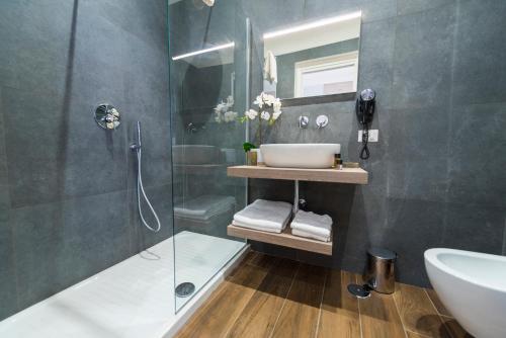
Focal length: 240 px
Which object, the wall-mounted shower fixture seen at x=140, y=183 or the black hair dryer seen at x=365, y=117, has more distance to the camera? The wall-mounted shower fixture
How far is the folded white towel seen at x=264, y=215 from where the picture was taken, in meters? 1.470 m
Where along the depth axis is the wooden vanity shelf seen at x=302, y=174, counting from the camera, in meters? 1.273 m
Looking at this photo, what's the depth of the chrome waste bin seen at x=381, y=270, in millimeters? 1443 mm
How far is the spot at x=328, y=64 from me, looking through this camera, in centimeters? 160.7 cm
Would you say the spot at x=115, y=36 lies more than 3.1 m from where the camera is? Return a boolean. False
